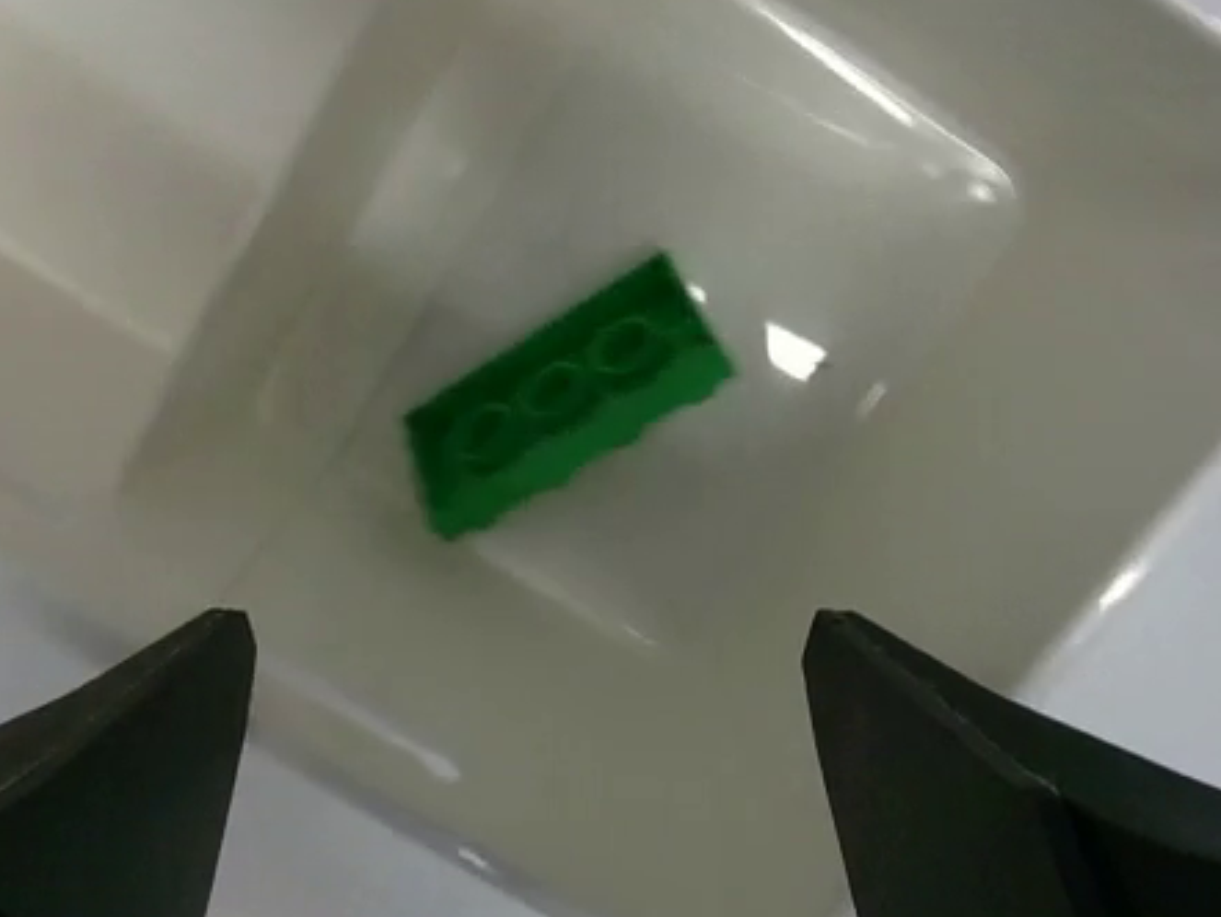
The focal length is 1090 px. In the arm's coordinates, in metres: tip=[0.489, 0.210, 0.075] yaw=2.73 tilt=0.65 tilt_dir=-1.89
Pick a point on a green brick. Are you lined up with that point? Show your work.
Green brick: pixel (575, 390)
Spot straight below the gripper: (556, 499)
Offset right in the picture ≈ 0.004 m
Offset up in the picture ≈ 0.025 m
Picture right, in the arm's axes = (cos(yaw), sin(yaw)) = (cos(2.73), sin(2.73)) = (-0.916, 0.400)
Picture up, in the arm's axes = (-sin(yaw), cos(yaw)) = (-0.400, -0.916)
Move = offset right × picture right + offset up × picture up = 0.004 × (-0.916, 0.400) + 0.025 × (-0.400, -0.916) = (-0.014, -0.021) m
Goal = tip + move = (0.489, 0.210) + (-0.014, -0.021) = (0.475, 0.189) m
Distance to move = √((-0.014)² + (-0.021)²) = 0.025 m
Lined up (within 0.02 m)? 0.025 ≥ 0.02, so no
